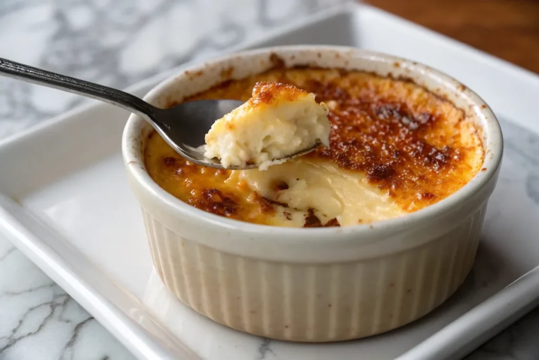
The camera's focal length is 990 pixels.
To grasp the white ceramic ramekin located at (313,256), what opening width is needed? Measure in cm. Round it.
Just about 9 centimeters.

